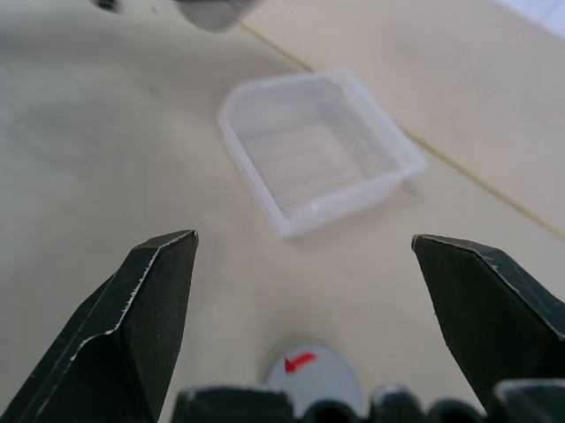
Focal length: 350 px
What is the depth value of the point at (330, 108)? 31.5 centimetres
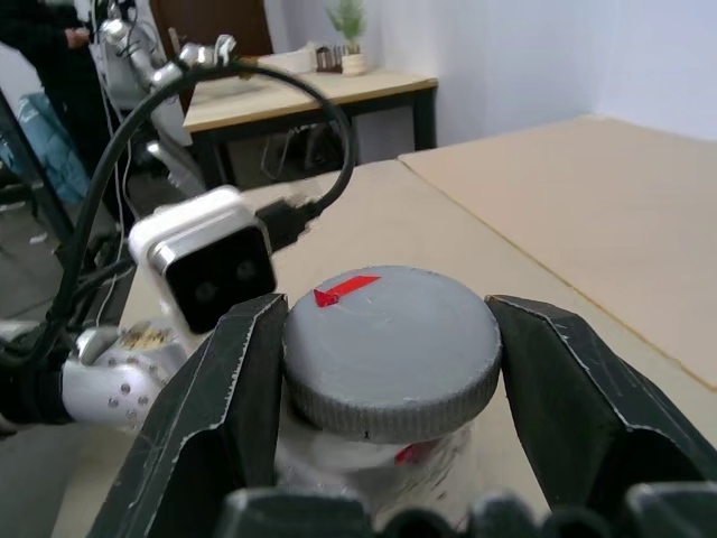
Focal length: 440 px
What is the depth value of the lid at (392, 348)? 8.8 centimetres
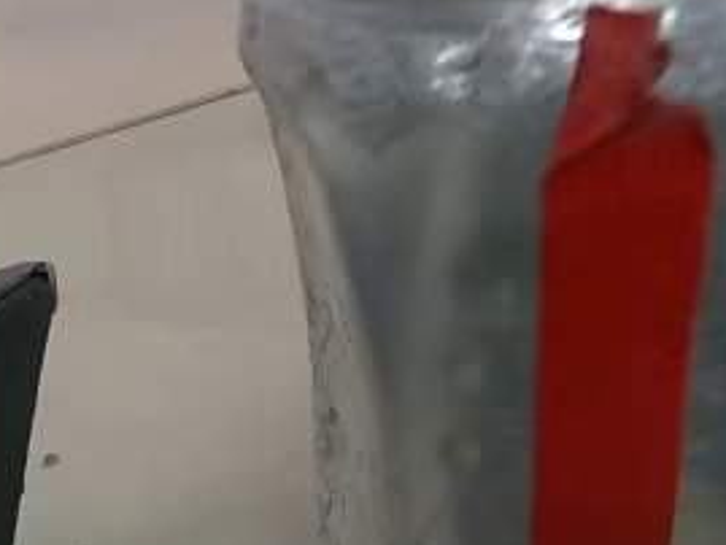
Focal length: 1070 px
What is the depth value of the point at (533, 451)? 6.6 centimetres
